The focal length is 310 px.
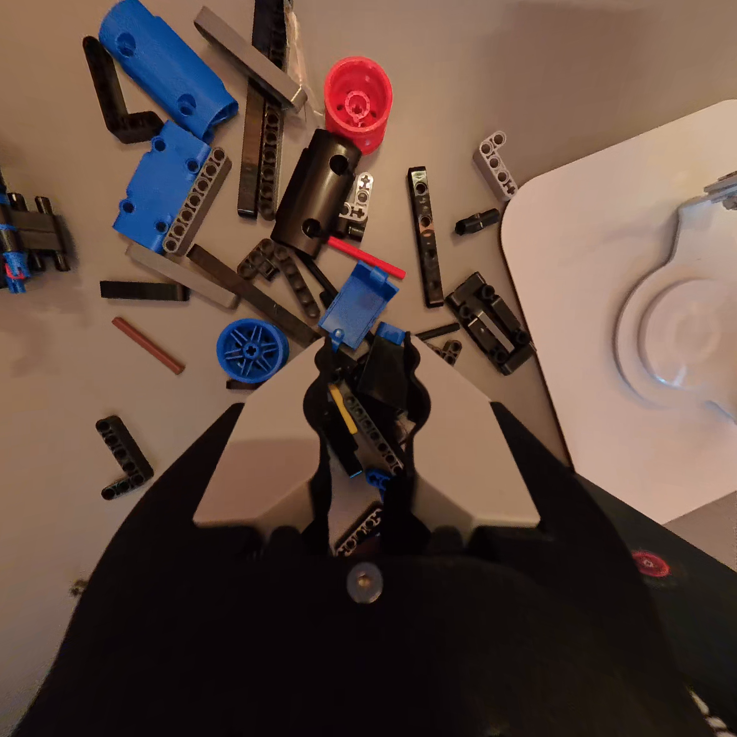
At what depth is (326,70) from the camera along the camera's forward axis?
0.500 ft

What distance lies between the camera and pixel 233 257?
6.26 inches

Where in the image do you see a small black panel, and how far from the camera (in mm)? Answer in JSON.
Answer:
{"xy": [389, 372], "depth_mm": 163}

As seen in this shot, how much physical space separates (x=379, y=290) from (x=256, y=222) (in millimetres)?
72

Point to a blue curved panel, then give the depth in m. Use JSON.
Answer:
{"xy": [357, 305], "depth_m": 0.157}

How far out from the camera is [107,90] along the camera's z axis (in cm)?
13.8

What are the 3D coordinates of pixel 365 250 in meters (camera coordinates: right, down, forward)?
(-0.002, -0.063, 0.165)

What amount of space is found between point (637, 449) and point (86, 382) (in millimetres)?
316

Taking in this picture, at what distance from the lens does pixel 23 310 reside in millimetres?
152

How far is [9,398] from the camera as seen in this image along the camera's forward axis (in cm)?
15.6

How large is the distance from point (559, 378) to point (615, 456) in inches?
2.51

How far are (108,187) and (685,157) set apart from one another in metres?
0.302

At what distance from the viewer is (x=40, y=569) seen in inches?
6.63

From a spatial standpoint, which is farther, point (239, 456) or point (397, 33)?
point (397, 33)

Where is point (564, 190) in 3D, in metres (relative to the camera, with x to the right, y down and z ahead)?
(0.106, -0.096, 0.167)

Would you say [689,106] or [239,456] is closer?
[239,456]

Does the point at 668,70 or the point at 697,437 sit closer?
the point at 668,70

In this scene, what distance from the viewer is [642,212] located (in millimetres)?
172

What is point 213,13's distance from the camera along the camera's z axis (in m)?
0.133
